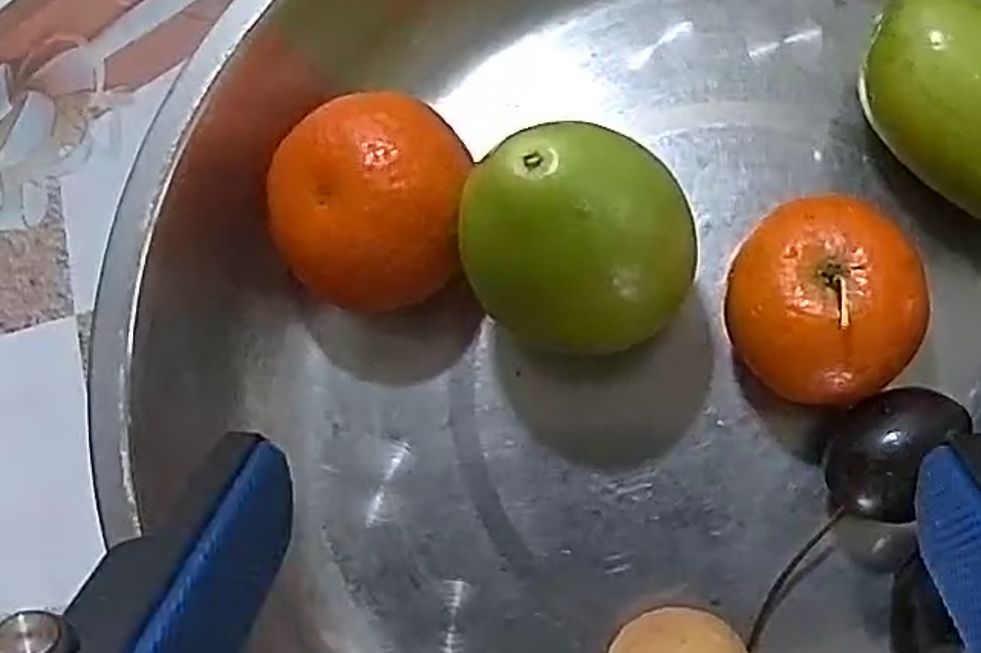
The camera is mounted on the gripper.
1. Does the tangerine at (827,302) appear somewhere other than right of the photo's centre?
No.
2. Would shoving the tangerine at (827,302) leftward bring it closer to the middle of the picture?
Yes.
